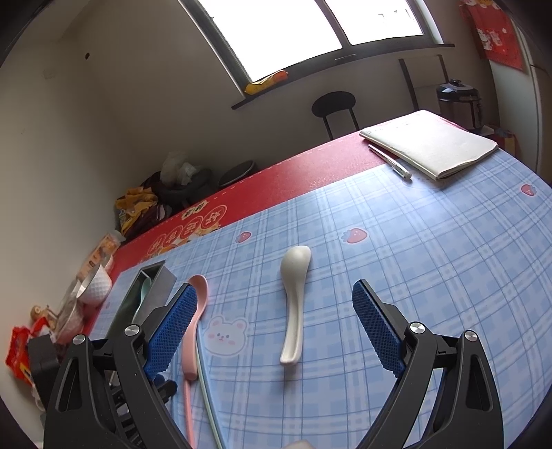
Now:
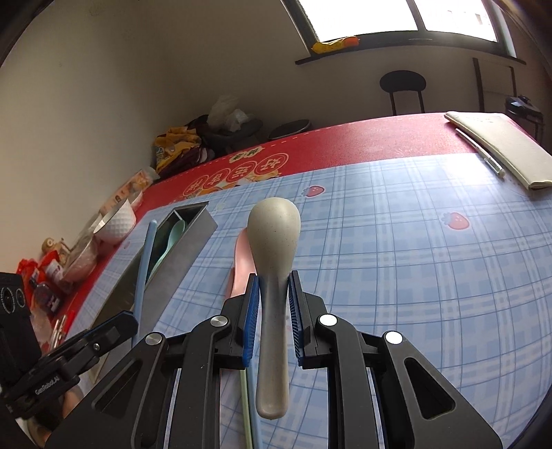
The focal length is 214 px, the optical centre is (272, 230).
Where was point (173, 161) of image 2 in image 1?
[135, 222]
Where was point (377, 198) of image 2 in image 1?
[290, 233]
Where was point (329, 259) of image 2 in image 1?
[253, 289]
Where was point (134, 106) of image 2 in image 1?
[92, 172]
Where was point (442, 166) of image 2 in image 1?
[349, 188]
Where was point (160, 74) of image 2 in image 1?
[112, 136]
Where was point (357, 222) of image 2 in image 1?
[273, 257]
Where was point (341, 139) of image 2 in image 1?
[268, 182]
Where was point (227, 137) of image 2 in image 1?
[181, 191]
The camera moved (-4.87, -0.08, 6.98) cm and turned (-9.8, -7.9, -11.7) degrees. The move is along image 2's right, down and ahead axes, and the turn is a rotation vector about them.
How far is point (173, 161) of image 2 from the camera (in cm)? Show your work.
Match in image 1: (135, 222)
Lens distortion: too large to triangulate
Estimated depth ≈ 83.6 cm
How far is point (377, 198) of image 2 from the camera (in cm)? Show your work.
Match in image 1: (290, 233)
Lens distortion: too large to triangulate
Estimated depth ≈ 21.6 cm
